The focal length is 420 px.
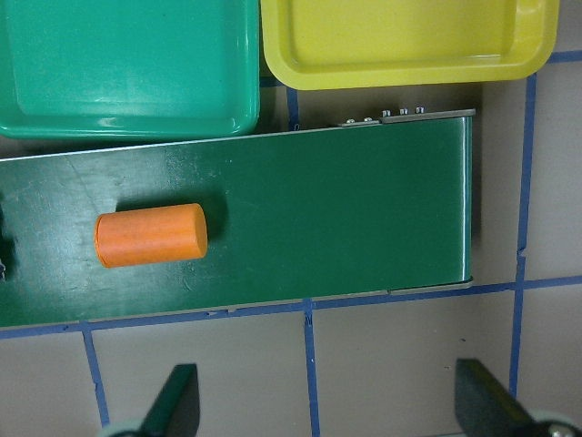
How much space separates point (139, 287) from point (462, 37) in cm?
37.7

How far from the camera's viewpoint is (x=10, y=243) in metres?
0.364

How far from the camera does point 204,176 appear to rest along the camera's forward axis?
35.6cm

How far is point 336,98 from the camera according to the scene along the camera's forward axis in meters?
0.411

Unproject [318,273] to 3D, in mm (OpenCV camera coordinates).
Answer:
(23, 49, 378)

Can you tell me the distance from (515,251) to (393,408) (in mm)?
230

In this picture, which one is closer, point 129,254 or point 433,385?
point 129,254

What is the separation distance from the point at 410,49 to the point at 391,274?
21.2 centimetres

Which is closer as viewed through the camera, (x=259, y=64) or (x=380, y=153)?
(x=380, y=153)

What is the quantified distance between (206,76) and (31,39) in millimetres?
161

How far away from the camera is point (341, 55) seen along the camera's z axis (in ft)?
1.309

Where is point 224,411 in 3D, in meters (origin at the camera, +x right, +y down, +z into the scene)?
(-0.081, 0.226, 0.496)

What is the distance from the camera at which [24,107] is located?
39.8 centimetres

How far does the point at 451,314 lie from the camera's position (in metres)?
0.474

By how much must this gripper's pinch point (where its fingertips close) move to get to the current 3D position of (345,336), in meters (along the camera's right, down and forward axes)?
(0.047, 0.075, 0.316)

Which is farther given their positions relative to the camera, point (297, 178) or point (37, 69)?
point (37, 69)

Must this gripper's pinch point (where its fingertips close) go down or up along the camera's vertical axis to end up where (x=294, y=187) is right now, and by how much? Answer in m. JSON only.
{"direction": "up", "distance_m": 0.084}

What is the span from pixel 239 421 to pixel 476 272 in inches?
12.65

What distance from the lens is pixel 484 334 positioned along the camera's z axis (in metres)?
0.482

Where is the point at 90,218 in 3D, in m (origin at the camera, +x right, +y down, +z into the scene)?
(-0.173, 0.000, 0.362)

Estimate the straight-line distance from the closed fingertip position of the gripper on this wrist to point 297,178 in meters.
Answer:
0.218

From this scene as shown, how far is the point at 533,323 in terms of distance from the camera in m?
0.481

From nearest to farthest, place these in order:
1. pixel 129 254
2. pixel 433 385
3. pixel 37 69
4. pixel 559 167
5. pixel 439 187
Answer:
pixel 129 254, pixel 439 187, pixel 37 69, pixel 559 167, pixel 433 385

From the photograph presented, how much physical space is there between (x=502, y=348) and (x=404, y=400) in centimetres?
12.9

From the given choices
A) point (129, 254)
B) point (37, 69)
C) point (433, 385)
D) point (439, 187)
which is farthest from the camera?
point (433, 385)

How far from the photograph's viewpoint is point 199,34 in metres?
0.387

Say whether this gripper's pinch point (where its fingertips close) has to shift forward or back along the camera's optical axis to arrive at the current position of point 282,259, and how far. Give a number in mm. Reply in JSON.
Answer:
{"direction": "forward", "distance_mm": 214}
